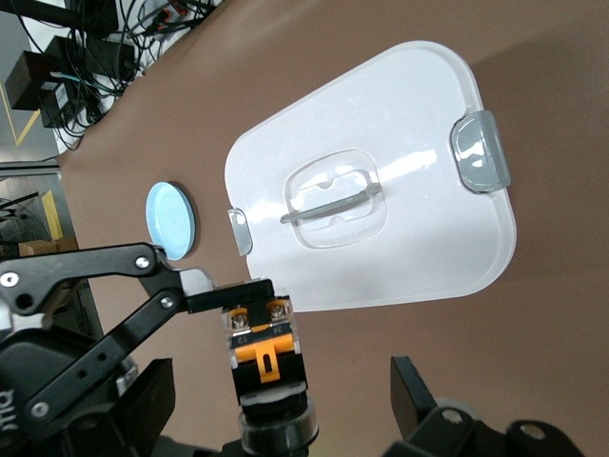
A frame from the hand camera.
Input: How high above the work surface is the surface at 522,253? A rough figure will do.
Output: about 0.00 m
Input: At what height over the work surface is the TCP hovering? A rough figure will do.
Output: about 0.37 m
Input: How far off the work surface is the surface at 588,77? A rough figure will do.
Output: about 0.00 m
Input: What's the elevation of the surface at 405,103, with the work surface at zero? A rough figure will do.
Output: about 0.15 m
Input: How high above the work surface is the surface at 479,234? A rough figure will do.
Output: about 0.15 m
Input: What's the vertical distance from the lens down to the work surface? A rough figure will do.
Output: about 0.48 m
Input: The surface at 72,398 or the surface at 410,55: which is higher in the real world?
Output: the surface at 72,398
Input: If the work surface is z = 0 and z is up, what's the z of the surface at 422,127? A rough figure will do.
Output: about 0.15 m
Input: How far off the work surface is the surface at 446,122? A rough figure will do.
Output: about 0.15 m
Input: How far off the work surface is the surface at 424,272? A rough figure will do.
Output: about 0.15 m
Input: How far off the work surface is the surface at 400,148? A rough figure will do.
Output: about 0.15 m
